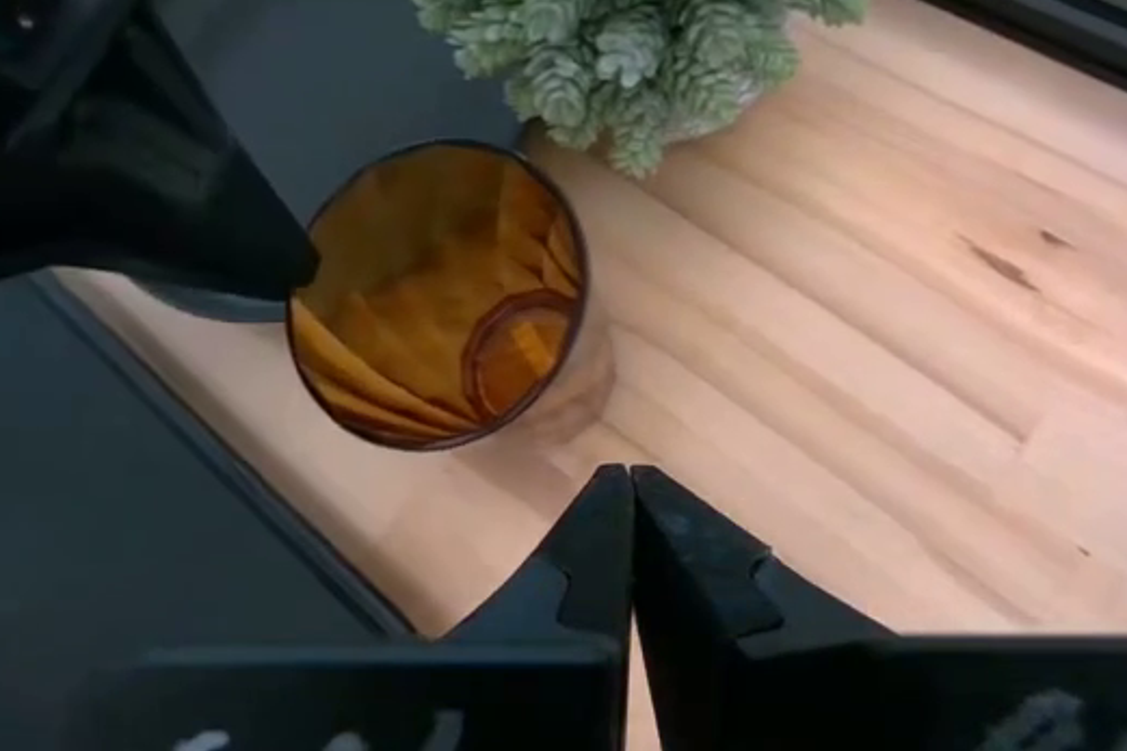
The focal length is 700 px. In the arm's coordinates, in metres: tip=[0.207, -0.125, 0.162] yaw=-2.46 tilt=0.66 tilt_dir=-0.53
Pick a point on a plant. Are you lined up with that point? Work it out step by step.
Plant: at (639, 59)
Going straight down, the gripper lands at: (713, 528)
Error right in the picture ≈ -0.007 m
Error up in the picture ≈ 0.134 m
Picture right, in the arm's axes = (cos(yaw), sin(yaw)) = (cos(-2.46), sin(-2.46)) = (-0.777, -0.630)
Picture up, in the arm's axes = (-sin(yaw), cos(yaw)) = (0.630, -0.777)
Move = error right · picture right + error up · picture up = -0.007 · (-0.777, -0.630) + 0.134 · (0.630, -0.777) = (0.090, -0.100) m
Target = tip + move = (0.207, -0.125) + (0.090, -0.100) = (0.297, -0.225) m
Length of the move = √(0.090² + (-0.100)²) = 0.135 m
Lined up (within 0.02 m)? 0.135 ≥ 0.02, so no
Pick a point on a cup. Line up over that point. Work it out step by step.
Cup: at (427, 226)
Going straight down, the gripper lands at: (713, 528)
Error right in the picture ≈ -0.076 m
Error up in the picture ≈ 0.090 m
Picture right, in the arm's axes = (cos(yaw), sin(yaw)) = (cos(-2.46), sin(-2.46)) = (-0.777, -0.630)
Picture up, in the arm's axes = (-sin(yaw), cos(yaw)) = (0.630, -0.777)
Move = error right · picture right + error up · picture up = -0.076 · (-0.777, -0.630) + 0.090 · (0.630, -0.777) = (0.116, -0.022) m
Target = tip + move = (0.207, -0.125) + (0.116, -0.022) = (0.323, -0.147) m
Length of the move = √(0.116² + (-0.022)²) = 0.118 m
Already lined up (within 0.02 m)? 0.118 ≥ 0.02, so no
